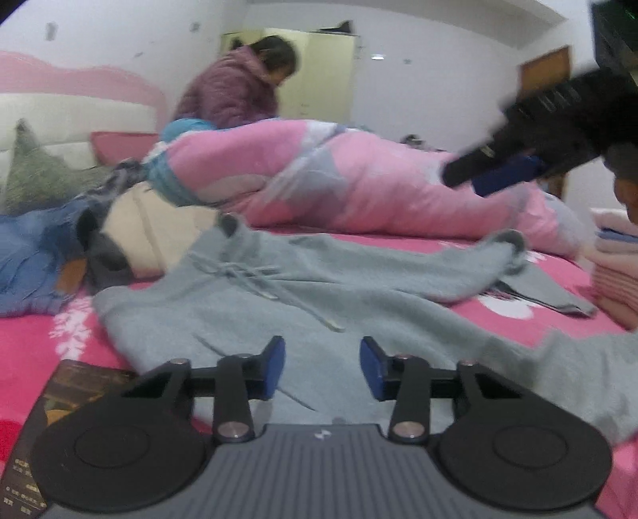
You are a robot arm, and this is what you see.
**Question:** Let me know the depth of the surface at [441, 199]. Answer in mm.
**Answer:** 669 millimeters

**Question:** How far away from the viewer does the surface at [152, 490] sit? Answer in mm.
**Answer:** 38 millimeters

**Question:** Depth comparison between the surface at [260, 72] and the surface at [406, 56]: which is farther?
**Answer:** The surface at [406, 56]

